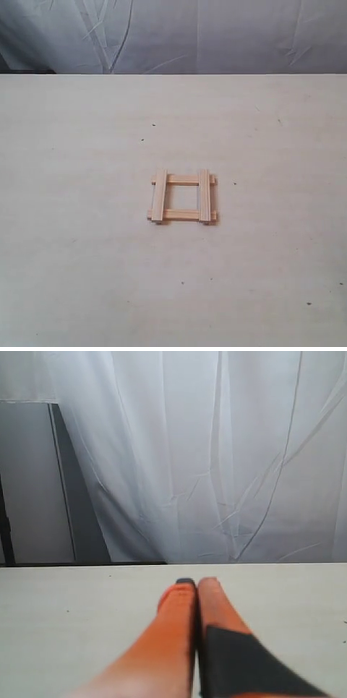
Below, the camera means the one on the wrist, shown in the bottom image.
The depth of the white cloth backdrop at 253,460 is 82 cm.
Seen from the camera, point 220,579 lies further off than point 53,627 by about 10 cm.
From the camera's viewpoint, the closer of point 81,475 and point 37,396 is point 37,396.
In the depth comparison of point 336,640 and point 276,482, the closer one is point 336,640.
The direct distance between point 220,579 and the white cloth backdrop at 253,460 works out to 29 cm.
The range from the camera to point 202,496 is 89 cm.
